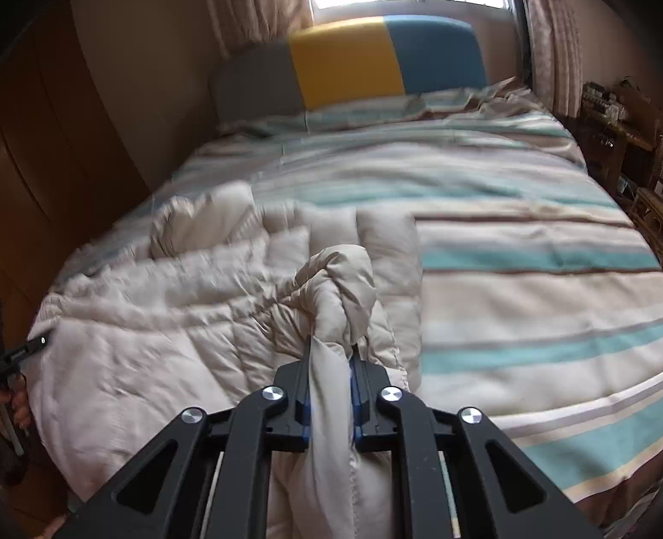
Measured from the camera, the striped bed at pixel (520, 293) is 0.20 m away.
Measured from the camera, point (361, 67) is 0.74 m away.
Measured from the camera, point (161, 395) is 0.13 m away.
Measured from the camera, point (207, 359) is 0.16 m away.
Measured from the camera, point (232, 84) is 0.81 m away.
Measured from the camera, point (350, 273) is 0.13 m away.
